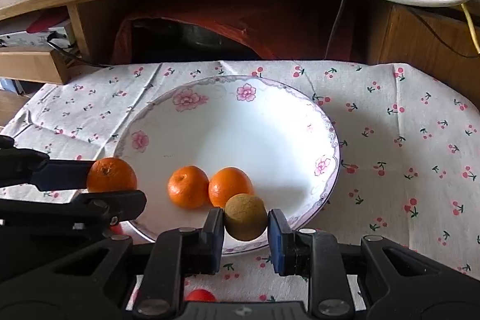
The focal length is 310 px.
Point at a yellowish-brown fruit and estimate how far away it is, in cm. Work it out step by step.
Location: (246, 219)
Opposite edges: (245, 193), (245, 241)
Apparent span = 241 - 193 = 48 px
True span ≈ 2.2 cm
Depth = focal length · true span / apparent span = 310 · 2.2 / 48 = 14.2 cm
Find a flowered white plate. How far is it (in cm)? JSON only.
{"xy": [260, 126], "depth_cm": 28.9}
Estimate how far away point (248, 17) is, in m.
0.380
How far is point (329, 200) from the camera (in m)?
0.239
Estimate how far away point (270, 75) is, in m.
0.340
